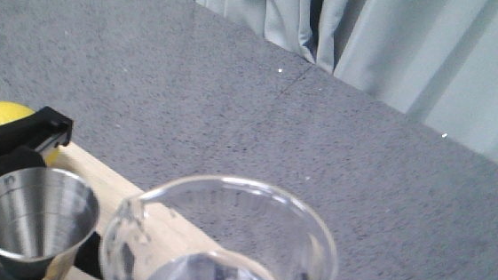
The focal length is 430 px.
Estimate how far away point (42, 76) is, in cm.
46.4
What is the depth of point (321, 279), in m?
0.109
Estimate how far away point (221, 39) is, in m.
0.576
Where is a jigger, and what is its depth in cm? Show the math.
Position in the image: (35, 214)
Edges: (3, 266), (62, 169)
Span in the image = √((62 − 3)² + (266 − 169)²) = 114 px
Real span ≈ 4.5 cm
Depth = focal length × real span ÷ span in the image = 430 × 4.5 ÷ 114 = 17.0 cm
